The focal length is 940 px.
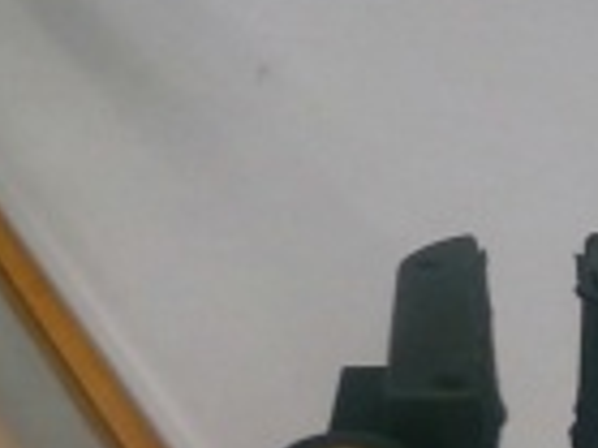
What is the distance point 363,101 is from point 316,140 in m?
0.03

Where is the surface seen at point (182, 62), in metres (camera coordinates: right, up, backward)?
(-0.038, 0.055, -0.332)

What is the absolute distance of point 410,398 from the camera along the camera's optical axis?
0.07 metres

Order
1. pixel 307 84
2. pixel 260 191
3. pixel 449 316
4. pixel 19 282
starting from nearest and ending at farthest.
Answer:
1. pixel 449 316
2. pixel 19 282
3. pixel 260 191
4. pixel 307 84

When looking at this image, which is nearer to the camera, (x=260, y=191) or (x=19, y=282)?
(x=19, y=282)

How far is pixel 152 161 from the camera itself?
296 mm

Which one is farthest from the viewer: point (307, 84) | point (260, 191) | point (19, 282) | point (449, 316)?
point (307, 84)

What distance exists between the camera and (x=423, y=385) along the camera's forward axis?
0.247 ft

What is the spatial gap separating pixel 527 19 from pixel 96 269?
0.20m

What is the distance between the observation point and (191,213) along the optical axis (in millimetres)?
281

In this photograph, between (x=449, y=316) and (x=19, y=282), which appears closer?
(x=449, y=316)

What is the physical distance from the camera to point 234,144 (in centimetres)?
30.3

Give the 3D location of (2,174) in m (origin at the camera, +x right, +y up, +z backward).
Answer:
(-0.085, 0.014, -0.290)

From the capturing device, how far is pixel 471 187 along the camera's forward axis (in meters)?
0.29

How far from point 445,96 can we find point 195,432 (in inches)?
6.03

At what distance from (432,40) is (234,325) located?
151 millimetres

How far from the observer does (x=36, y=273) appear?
256 mm

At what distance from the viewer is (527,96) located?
0.33 metres

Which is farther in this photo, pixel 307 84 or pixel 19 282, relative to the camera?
pixel 307 84

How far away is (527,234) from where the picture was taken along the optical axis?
278mm

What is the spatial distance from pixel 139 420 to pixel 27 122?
118 millimetres

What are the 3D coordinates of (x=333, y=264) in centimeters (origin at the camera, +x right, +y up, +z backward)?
(1.1, -1.2, -26.8)
